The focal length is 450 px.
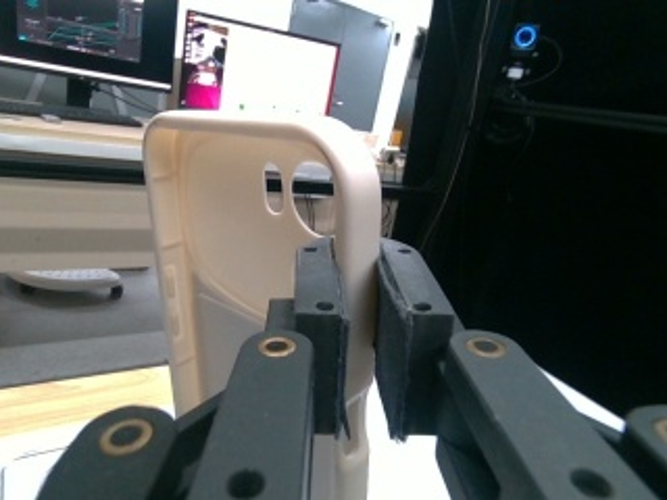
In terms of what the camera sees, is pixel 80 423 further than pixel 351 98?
No

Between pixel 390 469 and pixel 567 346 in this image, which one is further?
pixel 567 346

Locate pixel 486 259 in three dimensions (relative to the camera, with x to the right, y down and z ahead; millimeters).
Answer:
(558, 34, 1694)

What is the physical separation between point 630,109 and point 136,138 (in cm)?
137.8

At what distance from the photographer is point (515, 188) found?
5.188 feet

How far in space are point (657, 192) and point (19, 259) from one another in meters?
1.743

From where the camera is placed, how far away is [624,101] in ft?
4.076

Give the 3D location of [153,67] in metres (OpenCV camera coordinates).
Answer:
(-0.657, -0.663, 1.600)

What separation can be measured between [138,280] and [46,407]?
174.9 cm

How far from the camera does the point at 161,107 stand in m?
1.744

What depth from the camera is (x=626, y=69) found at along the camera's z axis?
48.84 inches

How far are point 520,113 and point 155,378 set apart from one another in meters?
1.395

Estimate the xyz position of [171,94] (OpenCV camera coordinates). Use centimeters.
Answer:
(-62.1, -59.5, 169.3)

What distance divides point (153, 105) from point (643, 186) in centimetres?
166.2

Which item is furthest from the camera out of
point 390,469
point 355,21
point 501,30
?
point 355,21

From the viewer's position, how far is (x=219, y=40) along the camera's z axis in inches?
65.61

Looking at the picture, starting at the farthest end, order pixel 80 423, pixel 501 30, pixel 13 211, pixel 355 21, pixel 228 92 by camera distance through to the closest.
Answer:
pixel 355 21, pixel 228 92, pixel 501 30, pixel 13 211, pixel 80 423

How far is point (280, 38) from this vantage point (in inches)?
68.98

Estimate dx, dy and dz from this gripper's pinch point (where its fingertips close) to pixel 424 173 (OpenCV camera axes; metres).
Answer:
(0.308, -0.272, 1.478)

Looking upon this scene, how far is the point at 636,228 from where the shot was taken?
1236mm

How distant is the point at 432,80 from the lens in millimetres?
1475

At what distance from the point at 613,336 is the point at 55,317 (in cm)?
186.6

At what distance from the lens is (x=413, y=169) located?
5.187ft

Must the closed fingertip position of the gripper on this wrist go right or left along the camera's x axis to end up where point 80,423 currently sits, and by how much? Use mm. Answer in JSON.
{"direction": "left", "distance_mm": 234}

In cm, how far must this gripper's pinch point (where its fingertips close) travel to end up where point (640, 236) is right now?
137.7

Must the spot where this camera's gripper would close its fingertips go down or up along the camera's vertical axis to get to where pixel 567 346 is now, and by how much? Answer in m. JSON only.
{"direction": "down", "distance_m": 0.291}
